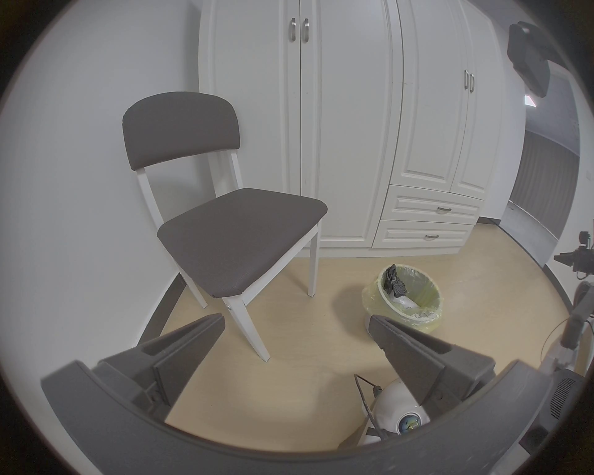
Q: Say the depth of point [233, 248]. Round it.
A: 29 cm
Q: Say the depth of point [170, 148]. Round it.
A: 34 cm
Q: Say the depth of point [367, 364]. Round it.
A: 44 cm
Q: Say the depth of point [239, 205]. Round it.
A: 46 cm
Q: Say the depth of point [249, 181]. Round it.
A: 66 cm
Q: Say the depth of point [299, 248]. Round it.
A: 40 cm
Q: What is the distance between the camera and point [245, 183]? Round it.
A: 66 cm
